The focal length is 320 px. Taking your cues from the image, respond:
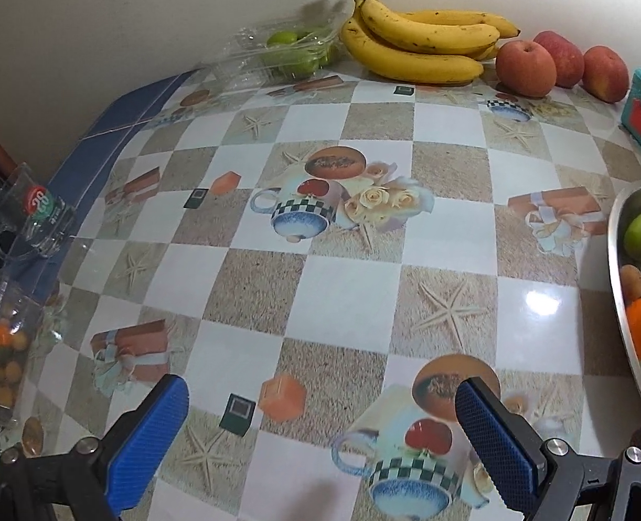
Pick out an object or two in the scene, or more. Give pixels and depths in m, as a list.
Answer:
- patterned table [345, 291]: 0.207 m
- apples [526, 61]: 0.238 m
- bananas [419, 44]: 0.279 m

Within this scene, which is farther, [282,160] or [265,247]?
[282,160]

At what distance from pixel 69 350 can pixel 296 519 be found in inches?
10.17

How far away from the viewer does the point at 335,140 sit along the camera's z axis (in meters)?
0.283

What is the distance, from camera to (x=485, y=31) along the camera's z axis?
0.831ft

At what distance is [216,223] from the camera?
264mm

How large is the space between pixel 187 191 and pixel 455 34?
0.326 metres

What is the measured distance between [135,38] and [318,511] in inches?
29.23

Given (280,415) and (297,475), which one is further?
(280,415)

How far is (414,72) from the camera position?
0.297 m

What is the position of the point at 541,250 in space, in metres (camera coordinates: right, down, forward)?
(0.156, -0.010, 0.190)

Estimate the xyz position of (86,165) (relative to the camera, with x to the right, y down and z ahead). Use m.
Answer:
(-0.387, -0.166, 0.418)

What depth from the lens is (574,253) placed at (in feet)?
0.595

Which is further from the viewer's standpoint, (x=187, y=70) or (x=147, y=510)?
(x=187, y=70)

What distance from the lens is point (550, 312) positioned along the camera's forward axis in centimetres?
16.8

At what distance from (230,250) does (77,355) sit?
18.4cm

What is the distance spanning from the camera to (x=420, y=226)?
0.721 feet

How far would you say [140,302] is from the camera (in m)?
0.241
